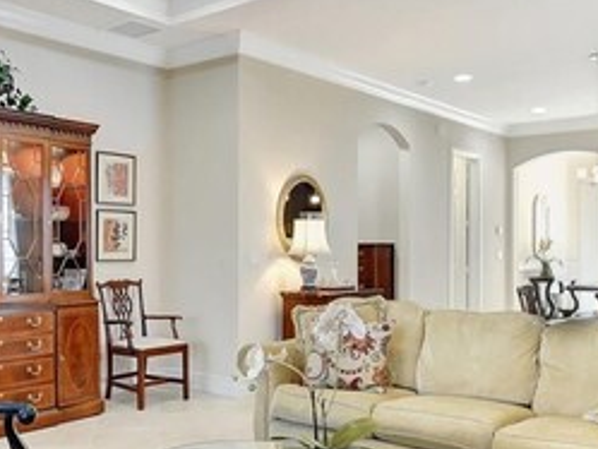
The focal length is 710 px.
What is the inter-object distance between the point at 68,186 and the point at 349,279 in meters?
3.20

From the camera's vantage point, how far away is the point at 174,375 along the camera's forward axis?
6.21m

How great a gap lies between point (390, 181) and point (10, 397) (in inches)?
229

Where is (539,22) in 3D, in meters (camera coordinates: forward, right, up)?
(6.16, 1.82, 1.58)

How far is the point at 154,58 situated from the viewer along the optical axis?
6.13 m

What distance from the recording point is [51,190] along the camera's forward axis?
191 inches

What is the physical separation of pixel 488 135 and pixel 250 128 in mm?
5433

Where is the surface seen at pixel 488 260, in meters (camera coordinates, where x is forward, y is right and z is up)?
(10.40, 2.48, -0.51)

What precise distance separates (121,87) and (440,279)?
193 inches

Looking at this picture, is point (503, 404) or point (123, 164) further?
point (123, 164)

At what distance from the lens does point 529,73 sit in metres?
7.87

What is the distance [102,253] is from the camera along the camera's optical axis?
5.71 metres

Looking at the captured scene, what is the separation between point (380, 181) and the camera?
9.27 meters

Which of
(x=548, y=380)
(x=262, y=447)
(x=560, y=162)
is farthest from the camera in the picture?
(x=560, y=162)

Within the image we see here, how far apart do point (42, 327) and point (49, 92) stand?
6.19 ft

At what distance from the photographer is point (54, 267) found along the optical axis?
498 cm

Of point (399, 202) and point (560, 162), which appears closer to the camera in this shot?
point (399, 202)

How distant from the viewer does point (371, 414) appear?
3.50m

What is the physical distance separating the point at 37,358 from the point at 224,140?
2434mm

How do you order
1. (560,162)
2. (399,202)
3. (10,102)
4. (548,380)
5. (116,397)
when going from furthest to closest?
(560,162)
(399,202)
(116,397)
(10,102)
(548,380)

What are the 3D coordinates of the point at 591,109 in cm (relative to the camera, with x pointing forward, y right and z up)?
(990, 355, 143)

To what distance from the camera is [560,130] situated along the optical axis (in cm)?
1075

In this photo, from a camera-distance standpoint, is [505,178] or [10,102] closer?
[10,102]
